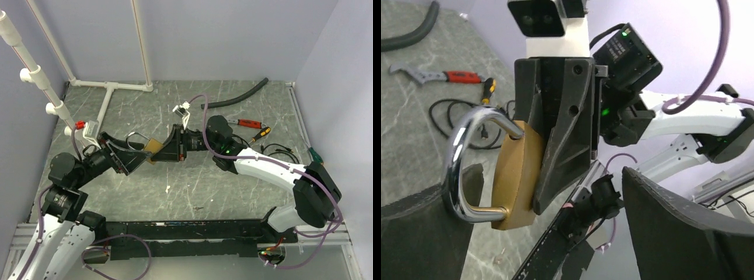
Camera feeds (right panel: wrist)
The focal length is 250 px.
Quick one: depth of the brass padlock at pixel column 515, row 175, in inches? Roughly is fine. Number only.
6
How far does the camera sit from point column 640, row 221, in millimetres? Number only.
113
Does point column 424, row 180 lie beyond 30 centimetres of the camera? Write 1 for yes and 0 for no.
1
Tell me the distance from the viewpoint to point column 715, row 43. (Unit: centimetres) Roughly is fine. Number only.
68
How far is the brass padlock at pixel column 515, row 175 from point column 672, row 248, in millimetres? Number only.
95
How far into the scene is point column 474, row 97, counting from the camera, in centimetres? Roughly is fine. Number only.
65
